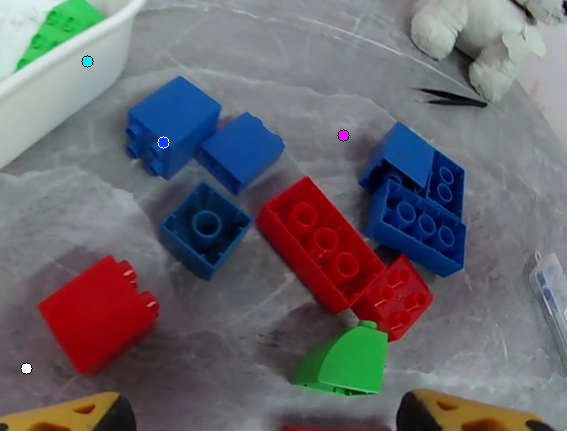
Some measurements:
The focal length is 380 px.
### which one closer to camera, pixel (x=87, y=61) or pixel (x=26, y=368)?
pixel (x=26, y=368)

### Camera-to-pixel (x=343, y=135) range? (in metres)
0.251

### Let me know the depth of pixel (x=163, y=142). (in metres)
0.168

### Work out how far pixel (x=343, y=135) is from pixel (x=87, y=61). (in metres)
0.168

